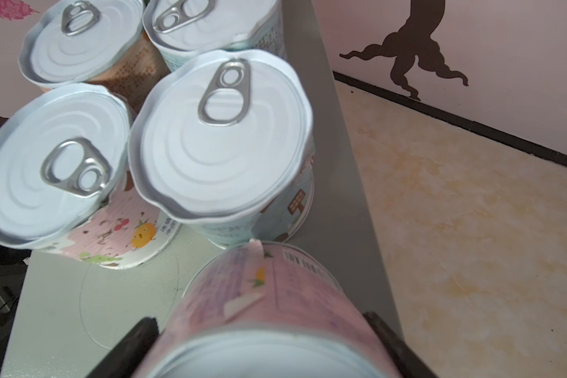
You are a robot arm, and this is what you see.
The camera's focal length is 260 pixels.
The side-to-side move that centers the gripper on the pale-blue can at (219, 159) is 1.3 cm left.
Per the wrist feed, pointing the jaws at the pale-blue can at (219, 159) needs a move up.
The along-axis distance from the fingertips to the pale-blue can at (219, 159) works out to 3.0 cm.
